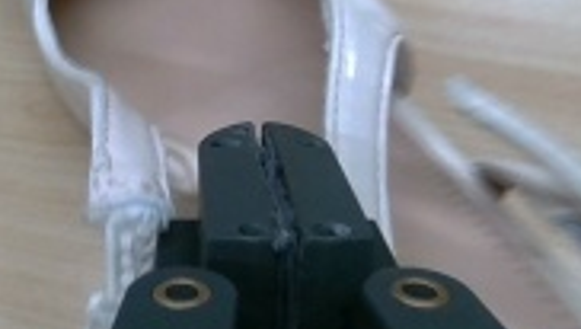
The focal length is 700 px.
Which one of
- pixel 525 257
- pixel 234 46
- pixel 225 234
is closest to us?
pixel 225 234

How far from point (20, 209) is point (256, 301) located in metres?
0.119

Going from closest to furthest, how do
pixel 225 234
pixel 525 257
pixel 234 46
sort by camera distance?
pixel 225 234 < pixel 525 257 < pixel 234 46

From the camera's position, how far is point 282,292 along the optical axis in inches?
3.36

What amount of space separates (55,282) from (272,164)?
0.088 meters

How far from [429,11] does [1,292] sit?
0.460 feet

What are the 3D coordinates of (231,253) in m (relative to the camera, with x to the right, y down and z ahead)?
(-0.007, 0.011, 0.083)

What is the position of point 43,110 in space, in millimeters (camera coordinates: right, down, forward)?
(-72, -16, 194)

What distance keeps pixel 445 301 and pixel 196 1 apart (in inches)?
5.21

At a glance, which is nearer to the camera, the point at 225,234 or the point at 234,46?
the point at 225,234

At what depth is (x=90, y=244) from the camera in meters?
0.175

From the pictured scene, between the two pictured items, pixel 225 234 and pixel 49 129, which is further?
pixel 49 129

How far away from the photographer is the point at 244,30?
186 millimetres

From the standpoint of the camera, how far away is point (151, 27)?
0.613 feet

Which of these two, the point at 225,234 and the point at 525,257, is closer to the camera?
the point at 225,234

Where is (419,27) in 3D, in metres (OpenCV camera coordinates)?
(0.036, -0.039, 0.201)

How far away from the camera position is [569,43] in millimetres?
196

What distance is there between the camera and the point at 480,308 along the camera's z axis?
0.246ft

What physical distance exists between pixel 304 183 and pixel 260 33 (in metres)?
0.098

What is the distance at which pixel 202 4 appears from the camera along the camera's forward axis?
187mm

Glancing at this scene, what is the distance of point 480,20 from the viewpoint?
20.0cm

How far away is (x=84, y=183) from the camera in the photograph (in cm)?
18.3
